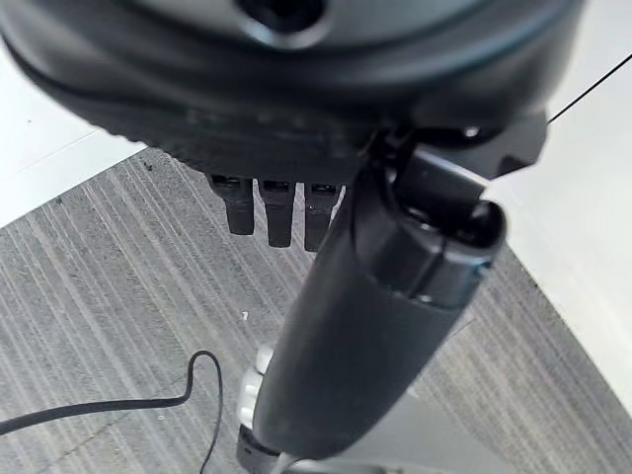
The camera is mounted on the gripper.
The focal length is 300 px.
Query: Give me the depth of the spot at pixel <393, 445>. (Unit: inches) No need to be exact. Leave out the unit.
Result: 5
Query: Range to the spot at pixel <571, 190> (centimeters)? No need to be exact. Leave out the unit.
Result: 45
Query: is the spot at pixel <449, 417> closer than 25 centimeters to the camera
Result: No.
